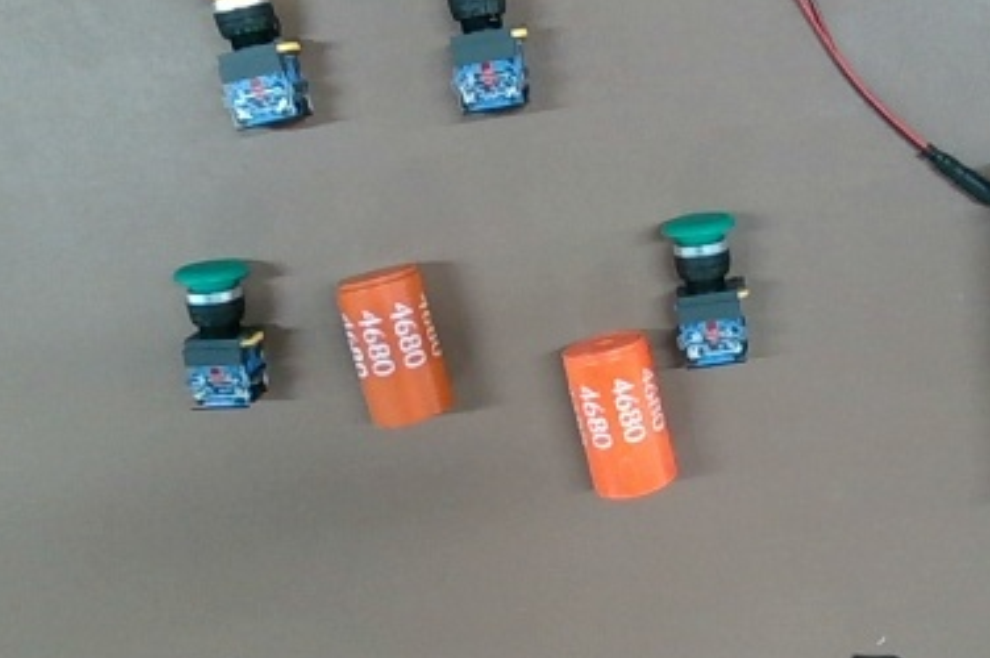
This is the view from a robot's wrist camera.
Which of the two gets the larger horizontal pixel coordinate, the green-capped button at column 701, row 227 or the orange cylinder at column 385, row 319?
the green-capped button
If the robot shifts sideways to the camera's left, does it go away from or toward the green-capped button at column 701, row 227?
away from
